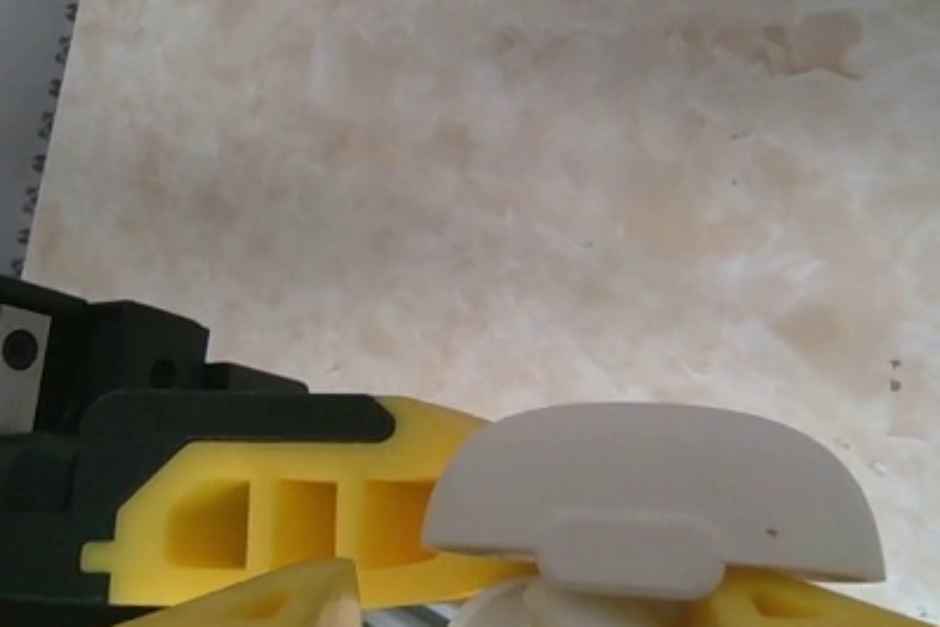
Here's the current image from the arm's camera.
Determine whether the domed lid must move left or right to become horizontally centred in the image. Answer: Left.
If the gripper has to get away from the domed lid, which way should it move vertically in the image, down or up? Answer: Down.
